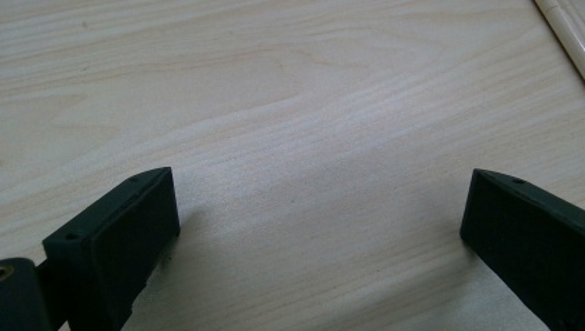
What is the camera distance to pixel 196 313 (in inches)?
3.44

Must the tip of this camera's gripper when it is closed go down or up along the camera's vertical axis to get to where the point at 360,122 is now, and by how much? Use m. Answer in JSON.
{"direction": "up", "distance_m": 0.024}

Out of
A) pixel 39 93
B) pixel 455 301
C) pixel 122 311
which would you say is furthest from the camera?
pixel 39 93

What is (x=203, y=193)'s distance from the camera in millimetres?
104

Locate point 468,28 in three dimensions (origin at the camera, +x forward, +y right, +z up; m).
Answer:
(0.138, 0.082, 0.064)

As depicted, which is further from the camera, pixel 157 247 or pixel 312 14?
pixel 312 14

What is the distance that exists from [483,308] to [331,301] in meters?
0.045

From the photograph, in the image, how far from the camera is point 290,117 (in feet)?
0.383

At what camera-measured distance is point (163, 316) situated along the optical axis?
0.087 m

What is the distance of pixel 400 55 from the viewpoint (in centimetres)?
13.1

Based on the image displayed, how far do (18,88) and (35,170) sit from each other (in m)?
0.044

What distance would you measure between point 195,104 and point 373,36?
0.085 metres

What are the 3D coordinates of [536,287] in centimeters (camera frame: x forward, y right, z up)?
(6.6, 5.4, -2.7)

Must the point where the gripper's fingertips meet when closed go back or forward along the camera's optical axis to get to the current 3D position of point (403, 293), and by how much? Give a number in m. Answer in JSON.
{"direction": "back", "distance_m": 0.024}

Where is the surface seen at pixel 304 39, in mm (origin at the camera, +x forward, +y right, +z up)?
(136, 5, 57)

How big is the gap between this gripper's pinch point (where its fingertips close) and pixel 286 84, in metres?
0.044

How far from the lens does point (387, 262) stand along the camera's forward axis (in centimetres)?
9.3

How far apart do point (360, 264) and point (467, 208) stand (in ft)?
0.115

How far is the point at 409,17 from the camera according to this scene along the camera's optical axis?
0.465ft

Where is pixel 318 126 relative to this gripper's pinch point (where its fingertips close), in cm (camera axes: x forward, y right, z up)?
(0.1, 0.0, 2.3)

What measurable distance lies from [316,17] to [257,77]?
0.151 ft

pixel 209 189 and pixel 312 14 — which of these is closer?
pixel 209 189

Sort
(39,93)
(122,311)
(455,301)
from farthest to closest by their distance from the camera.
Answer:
(39,93)
(455,301)
(122,311)

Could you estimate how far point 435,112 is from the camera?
0.117 metres

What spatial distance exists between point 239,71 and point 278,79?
0.017 metres

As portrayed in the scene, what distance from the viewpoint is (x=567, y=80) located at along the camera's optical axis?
0.124m

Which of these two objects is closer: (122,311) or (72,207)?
(122,311)
